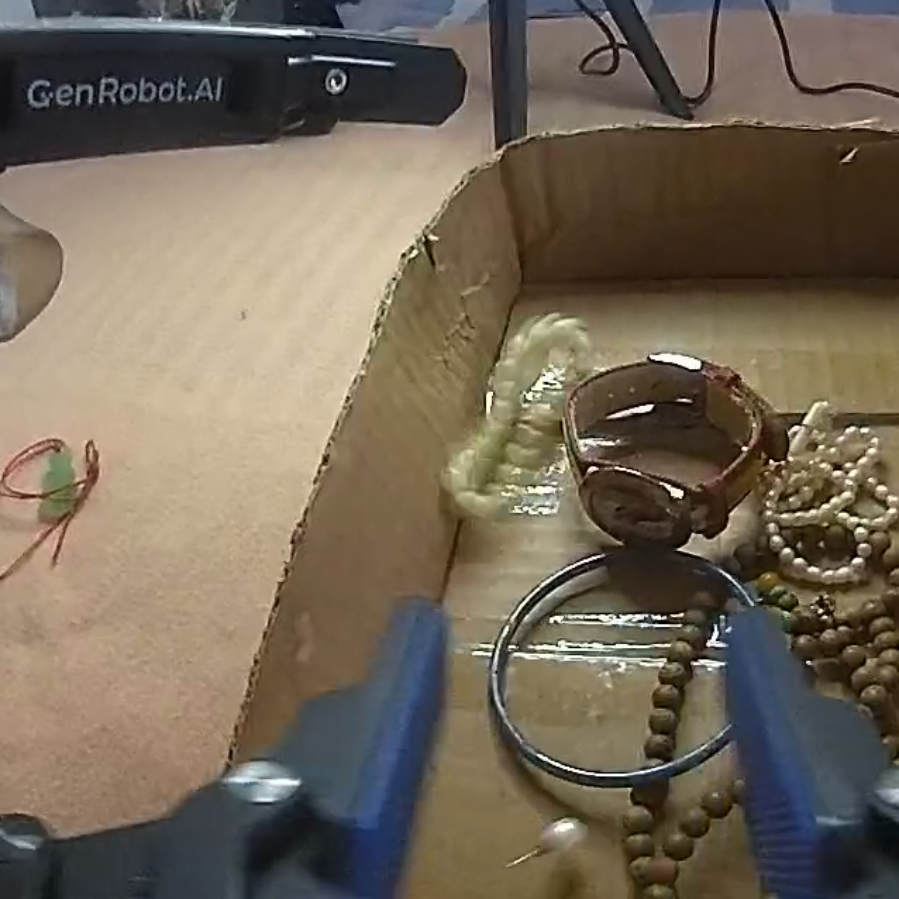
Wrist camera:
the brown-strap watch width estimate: 5.8 centimeters
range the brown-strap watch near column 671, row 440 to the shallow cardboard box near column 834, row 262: 10.4 centimeters
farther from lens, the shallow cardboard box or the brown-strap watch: the shallow cardboard box
